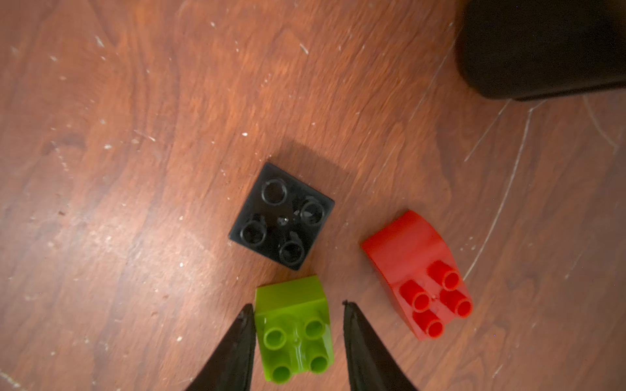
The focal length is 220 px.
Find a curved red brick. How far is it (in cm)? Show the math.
Position in the image: (416, 271)
Opposite edges: (389, 293), (452, 257)
Apparent span = sqrt((452 - 389)^2 + (293 - 257)^2) = 73 px
Physical span ≈ 3.4 cm
Depth = focal length * physical span / apparent span = 220 * 3.4 / 73 = 10.2 cm
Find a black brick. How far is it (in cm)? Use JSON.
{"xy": [281, 216], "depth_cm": 8.6}
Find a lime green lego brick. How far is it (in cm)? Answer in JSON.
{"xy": [291, 325], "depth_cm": 9.0}
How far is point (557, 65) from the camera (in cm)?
7.1
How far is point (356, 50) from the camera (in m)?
0.10
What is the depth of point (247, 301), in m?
0.11
